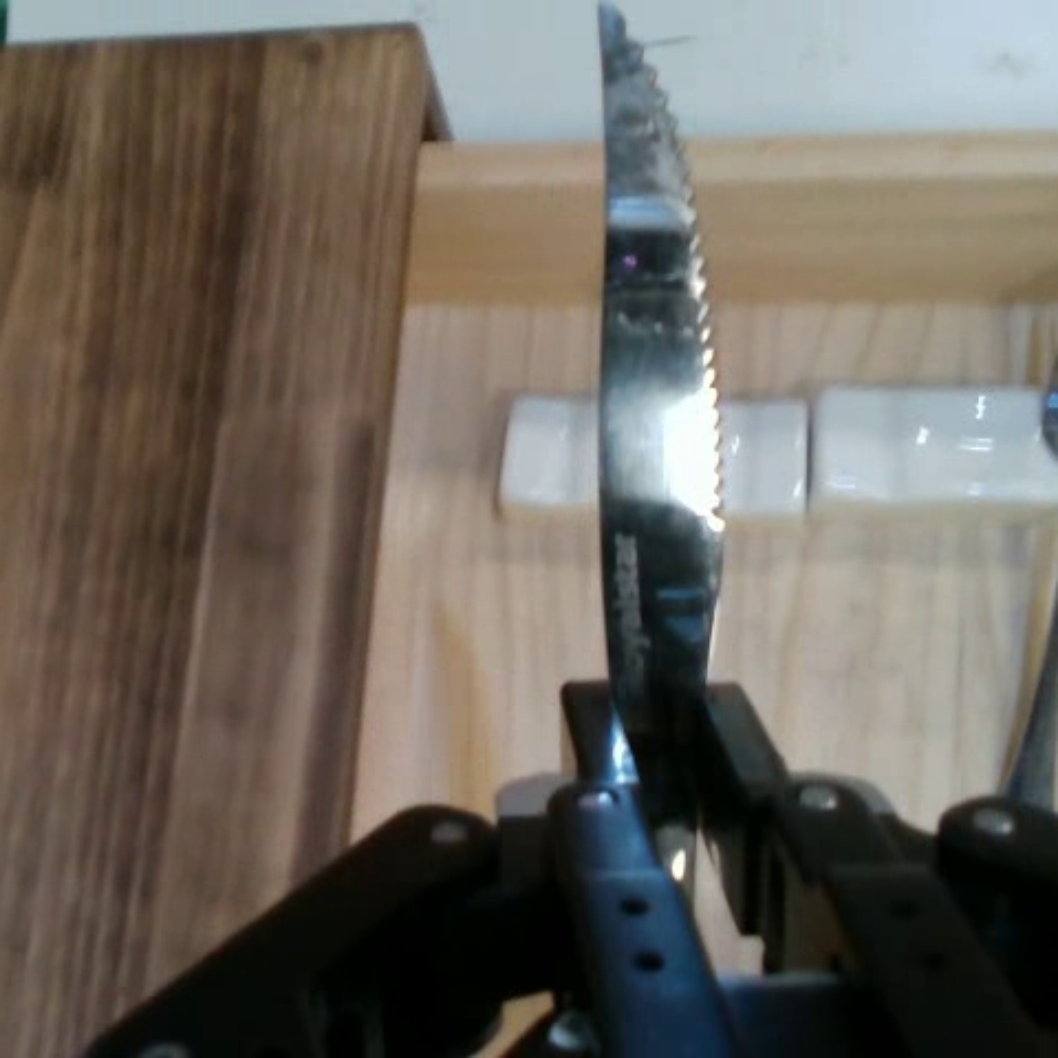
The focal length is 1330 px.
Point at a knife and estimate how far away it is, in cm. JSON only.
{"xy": [662, 527], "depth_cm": 16.9}
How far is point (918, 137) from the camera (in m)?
0.401
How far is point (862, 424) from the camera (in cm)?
45.3
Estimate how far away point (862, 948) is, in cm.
10.4
